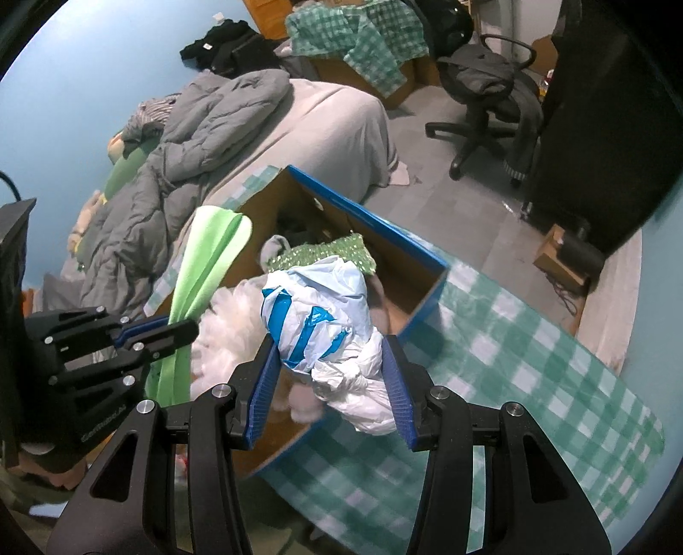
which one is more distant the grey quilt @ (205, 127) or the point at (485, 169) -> Of the two, the grey quilt @ (205, 127) and the point at (485, 169), the farther is the point at (485, 169).
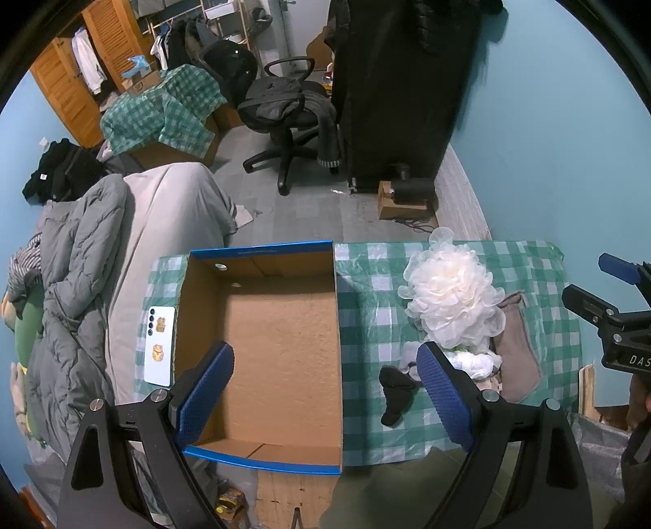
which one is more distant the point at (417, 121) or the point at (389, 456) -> Of the two, the point at (417, 121) and the point at (389, 456), the farther is the point at (417, 121).
